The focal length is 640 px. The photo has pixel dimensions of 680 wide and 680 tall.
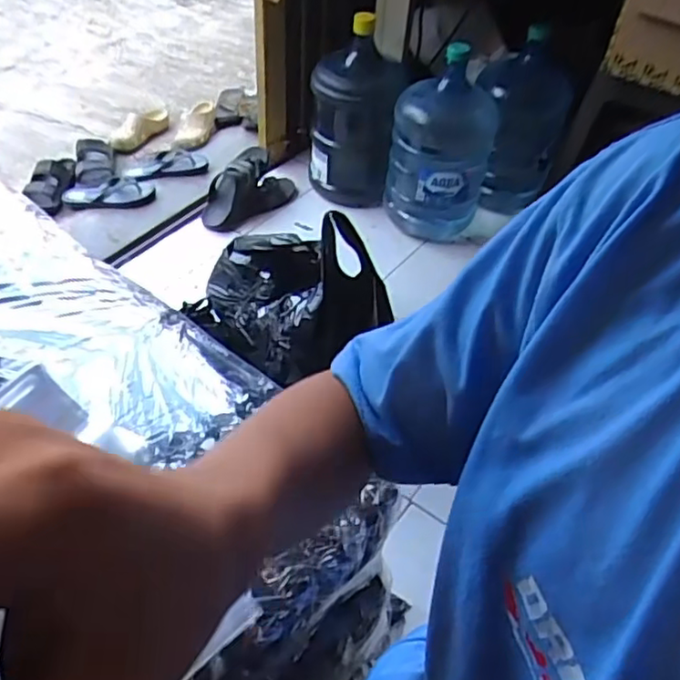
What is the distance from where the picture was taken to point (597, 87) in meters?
1.575

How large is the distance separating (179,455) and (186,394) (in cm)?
7.7

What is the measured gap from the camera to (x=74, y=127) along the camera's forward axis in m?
2.312

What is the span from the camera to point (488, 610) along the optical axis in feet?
0.949

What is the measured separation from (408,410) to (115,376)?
16.31 inches

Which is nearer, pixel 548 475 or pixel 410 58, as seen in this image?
pixel 548 475

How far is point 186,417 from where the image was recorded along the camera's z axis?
2.027 feet

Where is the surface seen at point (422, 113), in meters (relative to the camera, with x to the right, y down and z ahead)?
(0.200, -0.549, 1.557)

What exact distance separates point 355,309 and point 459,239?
636mm

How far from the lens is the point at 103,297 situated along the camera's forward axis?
2.453 ft

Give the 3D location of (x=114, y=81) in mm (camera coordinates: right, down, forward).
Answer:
(-911, -1043, 2594)

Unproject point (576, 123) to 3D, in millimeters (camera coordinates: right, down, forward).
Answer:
(610, -558, 1657)

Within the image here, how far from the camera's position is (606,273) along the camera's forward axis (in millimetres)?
231

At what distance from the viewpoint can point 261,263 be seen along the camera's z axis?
1322 mm

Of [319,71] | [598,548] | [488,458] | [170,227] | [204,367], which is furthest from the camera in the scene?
[170,227]

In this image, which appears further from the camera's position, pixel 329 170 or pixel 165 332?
pixel 329 170

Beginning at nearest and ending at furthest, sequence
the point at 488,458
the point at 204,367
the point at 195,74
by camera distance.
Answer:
the point at 488,458, the point at 204,367, the point at 195,74

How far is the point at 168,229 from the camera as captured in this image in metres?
1.829

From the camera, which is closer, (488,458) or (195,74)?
(488,458)

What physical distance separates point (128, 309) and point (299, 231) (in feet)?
3.587

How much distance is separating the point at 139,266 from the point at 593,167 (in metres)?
1.578

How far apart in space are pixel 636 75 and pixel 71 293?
1309mm

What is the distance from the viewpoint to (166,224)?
1.845 metres
